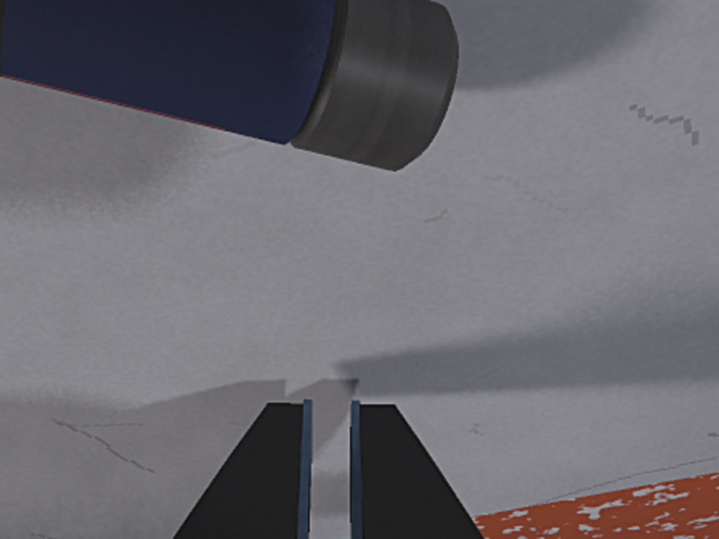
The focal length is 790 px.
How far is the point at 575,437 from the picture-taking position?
5.01 inches

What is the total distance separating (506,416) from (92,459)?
6.5 cm

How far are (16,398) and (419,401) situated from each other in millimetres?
56

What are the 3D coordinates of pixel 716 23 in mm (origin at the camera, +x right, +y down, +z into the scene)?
(29, -20, 66)

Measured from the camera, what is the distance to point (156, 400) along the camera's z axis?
10.8 cm

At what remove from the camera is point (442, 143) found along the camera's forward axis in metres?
0.07

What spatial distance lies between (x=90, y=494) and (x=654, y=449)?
9.6 centimetres

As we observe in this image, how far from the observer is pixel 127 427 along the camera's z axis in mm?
114

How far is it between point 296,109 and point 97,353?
5.8cm

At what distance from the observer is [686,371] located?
0.369ft

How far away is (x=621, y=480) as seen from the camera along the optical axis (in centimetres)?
14.3

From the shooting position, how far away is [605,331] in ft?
0.34

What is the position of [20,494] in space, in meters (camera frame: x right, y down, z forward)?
(-0.058, 0.038, 0.131)

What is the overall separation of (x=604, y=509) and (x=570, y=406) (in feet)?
0.16

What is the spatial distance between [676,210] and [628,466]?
6.8cm

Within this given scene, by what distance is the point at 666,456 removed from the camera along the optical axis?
13.6cm

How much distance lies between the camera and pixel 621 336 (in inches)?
4.08

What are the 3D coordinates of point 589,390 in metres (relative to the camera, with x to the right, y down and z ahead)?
(0.033, 0.017, 0.115)
